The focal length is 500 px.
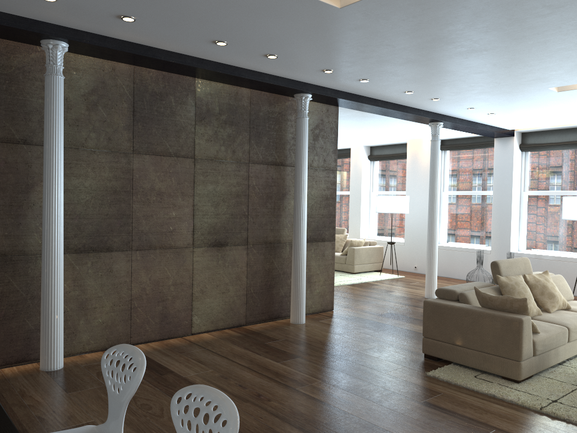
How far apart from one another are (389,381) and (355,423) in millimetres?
921

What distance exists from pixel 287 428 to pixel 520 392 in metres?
2.05

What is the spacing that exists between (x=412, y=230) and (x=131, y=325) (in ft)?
25.1

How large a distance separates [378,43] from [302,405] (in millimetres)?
3179

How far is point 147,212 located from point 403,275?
7024 mm

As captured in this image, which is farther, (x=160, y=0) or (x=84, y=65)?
(x=84, y=65)

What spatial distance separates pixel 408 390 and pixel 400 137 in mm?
7614

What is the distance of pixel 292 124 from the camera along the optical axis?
6535mm

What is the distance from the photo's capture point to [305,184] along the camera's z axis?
632 cm

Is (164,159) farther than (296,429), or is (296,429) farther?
(164,159)

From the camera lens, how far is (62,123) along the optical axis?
4451mm

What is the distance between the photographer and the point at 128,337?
5196 mm

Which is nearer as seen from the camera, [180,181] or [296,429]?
[296,429]

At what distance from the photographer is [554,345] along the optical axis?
469cm

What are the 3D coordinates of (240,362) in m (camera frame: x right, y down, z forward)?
(-0.45, 1.39, 4.76)

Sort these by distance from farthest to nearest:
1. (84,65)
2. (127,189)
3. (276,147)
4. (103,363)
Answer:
(276,147)
(127,189)
(84,65)
(103,363)

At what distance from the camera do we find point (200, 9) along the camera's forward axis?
12.6 feet

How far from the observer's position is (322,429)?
3.39 meters

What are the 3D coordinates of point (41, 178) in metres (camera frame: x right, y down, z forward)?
(-2.27, -0.35, 4.60)

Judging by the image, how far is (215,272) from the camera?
19.2ft

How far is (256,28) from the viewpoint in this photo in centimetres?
422

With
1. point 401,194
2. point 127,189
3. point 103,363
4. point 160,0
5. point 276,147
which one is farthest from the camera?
point 401,194

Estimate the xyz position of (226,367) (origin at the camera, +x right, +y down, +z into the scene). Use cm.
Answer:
(-57, 139, 462)
